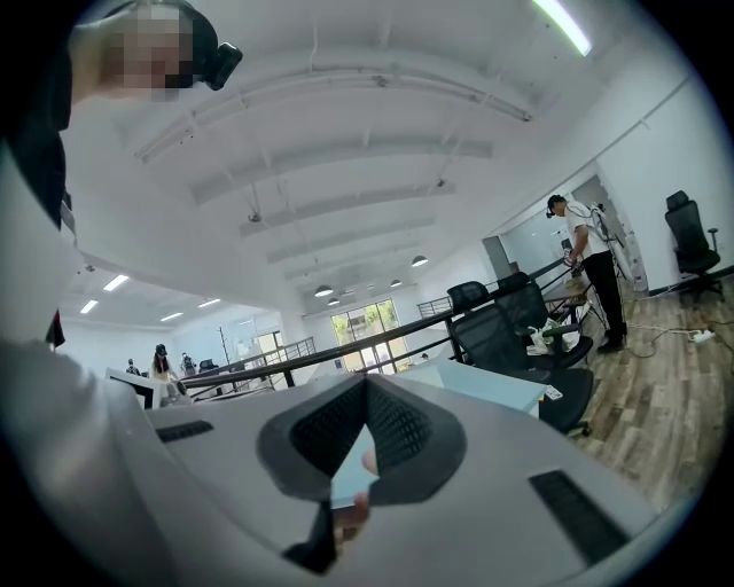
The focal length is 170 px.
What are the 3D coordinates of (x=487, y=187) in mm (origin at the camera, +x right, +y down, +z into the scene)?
(2890, -2414, 3264)

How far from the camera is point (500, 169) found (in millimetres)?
2745

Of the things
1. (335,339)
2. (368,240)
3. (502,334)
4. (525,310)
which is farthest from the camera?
(335,339)

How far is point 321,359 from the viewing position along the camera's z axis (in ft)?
4.144

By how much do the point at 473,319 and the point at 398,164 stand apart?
3.253 meters

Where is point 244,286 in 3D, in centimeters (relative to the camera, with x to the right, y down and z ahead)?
(-289.2, -5.7, 359.6)

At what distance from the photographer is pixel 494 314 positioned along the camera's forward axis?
1.049 meters

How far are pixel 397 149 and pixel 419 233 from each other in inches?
149.71

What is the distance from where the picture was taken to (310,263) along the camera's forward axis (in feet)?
18.973

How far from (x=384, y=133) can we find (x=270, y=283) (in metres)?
4.794

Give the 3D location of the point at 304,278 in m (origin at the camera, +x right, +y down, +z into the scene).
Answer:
(-2.420, -0.407, 6.470)

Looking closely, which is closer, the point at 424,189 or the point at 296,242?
the point at 424,189

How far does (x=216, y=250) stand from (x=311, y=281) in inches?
173.14

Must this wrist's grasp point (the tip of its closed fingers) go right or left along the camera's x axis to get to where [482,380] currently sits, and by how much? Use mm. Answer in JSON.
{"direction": "right", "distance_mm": 532}

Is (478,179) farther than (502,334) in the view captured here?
Yes

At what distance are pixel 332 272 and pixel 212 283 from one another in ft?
14.828

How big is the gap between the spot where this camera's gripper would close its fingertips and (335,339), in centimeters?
800.5

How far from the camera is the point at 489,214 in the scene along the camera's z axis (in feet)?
11.640

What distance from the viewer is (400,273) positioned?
320.58 inches

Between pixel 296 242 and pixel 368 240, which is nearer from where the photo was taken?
pixel 296 242

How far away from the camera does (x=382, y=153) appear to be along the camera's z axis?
2.356 m

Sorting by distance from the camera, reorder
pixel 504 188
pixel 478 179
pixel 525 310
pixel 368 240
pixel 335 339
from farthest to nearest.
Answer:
pixel 335 339 > pixel 368 240 > pixel 478 179 > pixel 504 188 > pixel 525 310

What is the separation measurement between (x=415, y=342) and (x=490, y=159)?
8.052 meters

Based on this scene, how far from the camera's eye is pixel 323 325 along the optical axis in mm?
7742

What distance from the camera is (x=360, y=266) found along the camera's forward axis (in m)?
7.039

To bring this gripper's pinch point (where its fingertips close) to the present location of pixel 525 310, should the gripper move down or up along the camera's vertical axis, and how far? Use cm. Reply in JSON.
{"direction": "down", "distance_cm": 14.2}

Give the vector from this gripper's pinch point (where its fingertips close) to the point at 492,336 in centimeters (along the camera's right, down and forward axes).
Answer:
(83.0, 26.2, 85.4)
